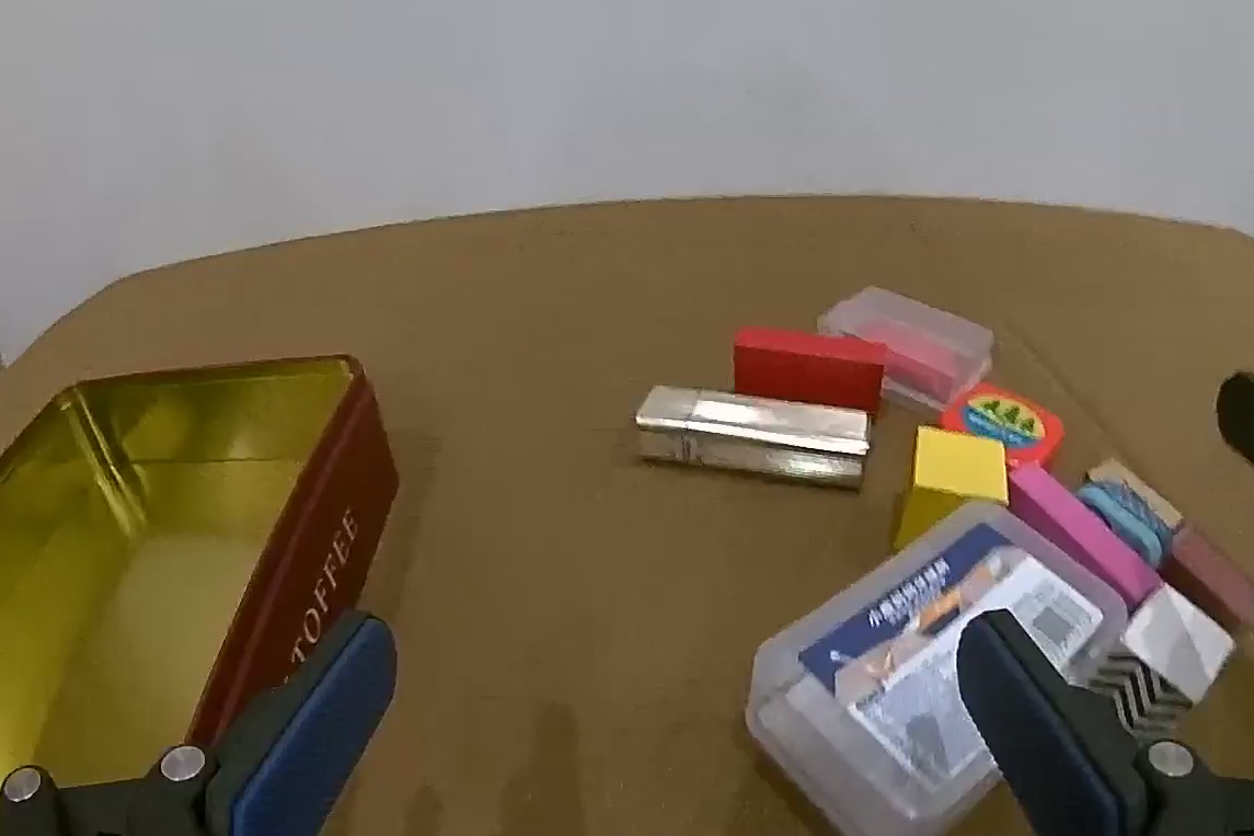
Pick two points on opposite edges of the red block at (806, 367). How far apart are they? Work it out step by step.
Actual size ≈ 5.4 cm
Endpoints: (732, 356), (882, 379)
Apparent size = √((882 − 732)² + (379 − 356)²) = 152 px
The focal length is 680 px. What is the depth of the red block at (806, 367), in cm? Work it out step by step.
Depth = focal length × actual size ÷ apparent size = 680 × 5.4 ÷ 152 = 24.2 cm
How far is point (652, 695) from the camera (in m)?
0.153
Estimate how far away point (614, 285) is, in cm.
33.3
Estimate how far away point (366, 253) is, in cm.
38.6
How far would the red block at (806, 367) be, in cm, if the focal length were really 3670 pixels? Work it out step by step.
Depth = focal length × actual size ÷ apparent size = 3670 × 5.4 ÷ 152 = 130.4 cm
